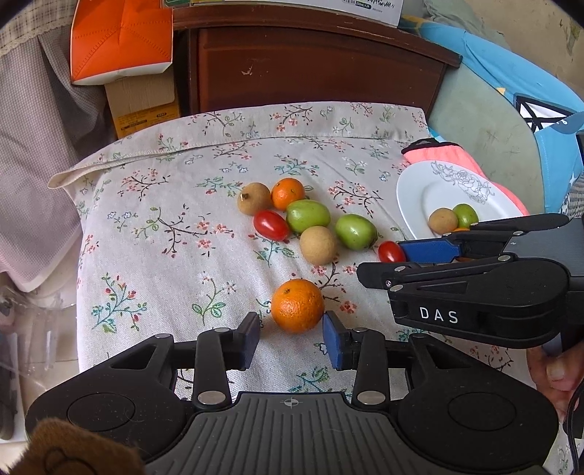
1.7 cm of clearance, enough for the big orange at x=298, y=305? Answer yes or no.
no

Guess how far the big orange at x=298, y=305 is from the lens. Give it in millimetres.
About 155 mm from the camera.

